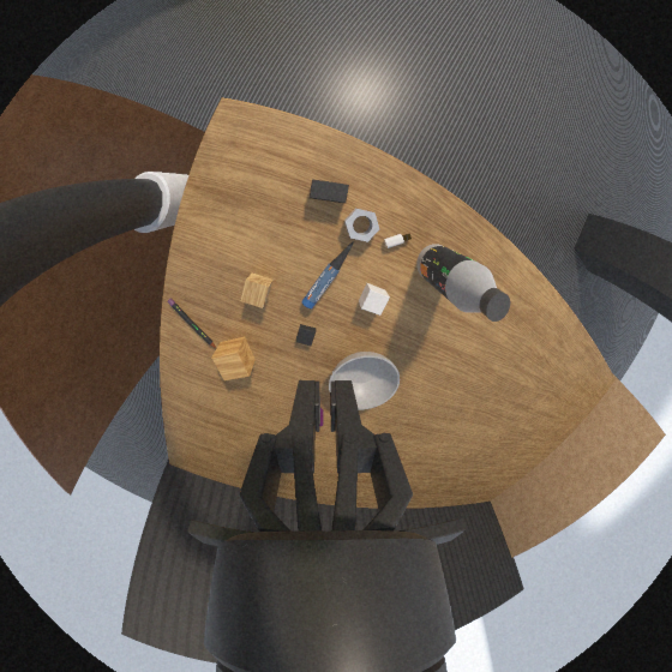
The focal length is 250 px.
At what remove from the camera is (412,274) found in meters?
0.34

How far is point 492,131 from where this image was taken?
72.1cm

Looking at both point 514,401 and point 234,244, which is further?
point 514,401

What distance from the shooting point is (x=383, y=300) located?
32.9 cm

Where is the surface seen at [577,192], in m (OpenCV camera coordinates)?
(1.474, -0.874, 0.817)

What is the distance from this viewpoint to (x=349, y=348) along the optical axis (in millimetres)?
401

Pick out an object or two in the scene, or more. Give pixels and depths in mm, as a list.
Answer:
- marker [325, 279]: 322 mm
- nut [371, 225]: 293 mm
- block [373, 299]: 328 mm
- cube [256, 289]: 309 mm
- bottle [462, 282]: 227 mm
- plug [396, 240]: 306 mm

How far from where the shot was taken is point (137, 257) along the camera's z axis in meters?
0.54

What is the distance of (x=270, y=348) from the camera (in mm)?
393

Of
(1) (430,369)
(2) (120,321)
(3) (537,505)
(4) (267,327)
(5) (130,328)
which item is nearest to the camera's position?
(4) (267,327)

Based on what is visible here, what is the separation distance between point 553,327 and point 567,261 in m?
1.26

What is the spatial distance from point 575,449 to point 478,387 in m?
0.89

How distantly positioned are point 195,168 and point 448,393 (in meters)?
0.59

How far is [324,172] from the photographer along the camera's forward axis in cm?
26.6

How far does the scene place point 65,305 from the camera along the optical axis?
0.30 m

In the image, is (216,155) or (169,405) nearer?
(216,155)

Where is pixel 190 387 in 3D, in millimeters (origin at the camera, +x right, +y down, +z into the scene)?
(-288, 101, 428)

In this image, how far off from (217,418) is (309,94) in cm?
116.7
